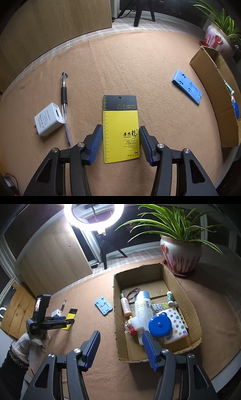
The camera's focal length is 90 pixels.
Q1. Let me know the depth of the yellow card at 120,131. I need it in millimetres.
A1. About 120 millimeters from the camera.

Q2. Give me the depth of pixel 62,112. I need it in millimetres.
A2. It's about 128 millimeters away.

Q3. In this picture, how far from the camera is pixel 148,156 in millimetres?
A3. Close to 71 millimeters.

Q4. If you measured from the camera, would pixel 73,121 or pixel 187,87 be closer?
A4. Closer: pixel 73,121

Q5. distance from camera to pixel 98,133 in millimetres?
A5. Approximately 99 millimeters.

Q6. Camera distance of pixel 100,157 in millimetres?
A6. Depth: 110 millimeters.

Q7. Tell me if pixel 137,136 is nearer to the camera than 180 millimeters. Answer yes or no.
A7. Yes.

